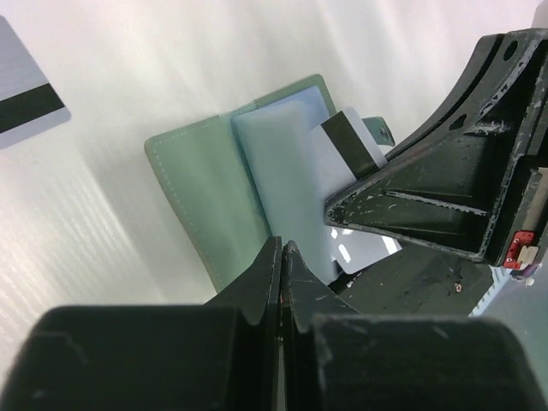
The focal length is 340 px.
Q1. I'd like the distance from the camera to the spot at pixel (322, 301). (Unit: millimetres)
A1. The camera is separated from the spot at pixel (322, 301) by 81 millimetres.

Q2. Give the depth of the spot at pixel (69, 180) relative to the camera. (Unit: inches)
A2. From where the picture was taken, the spot at pixel (69, 180) is about 6.6 inches away.

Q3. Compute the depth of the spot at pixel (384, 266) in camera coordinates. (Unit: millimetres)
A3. The range from the camera to the spot at pixel (384, 266) is 271 millimetres.

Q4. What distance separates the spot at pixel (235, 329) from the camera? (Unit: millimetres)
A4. The spot at pixel (235, 329) lies at roughly 36 millimetres from the camera.

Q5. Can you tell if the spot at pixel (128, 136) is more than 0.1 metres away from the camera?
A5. yes

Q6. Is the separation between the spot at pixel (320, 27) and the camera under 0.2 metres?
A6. no

